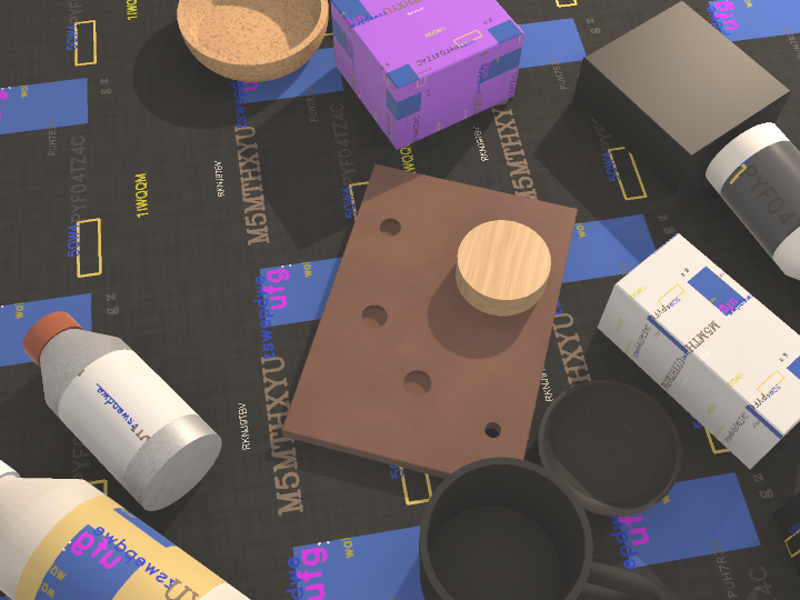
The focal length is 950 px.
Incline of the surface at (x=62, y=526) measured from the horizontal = 13 deg
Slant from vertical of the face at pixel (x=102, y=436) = 47 deg
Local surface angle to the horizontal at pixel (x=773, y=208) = 51 deg
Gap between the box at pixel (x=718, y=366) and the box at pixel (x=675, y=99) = 6 centimetres
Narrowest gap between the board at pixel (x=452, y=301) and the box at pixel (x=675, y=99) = 6 centimetres
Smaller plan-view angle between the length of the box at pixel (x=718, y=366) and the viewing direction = 41 deg
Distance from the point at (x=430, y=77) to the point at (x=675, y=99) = 15 centimetres
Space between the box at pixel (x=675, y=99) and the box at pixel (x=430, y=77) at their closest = 4 centimetres
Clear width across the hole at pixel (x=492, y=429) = 1 centimetre
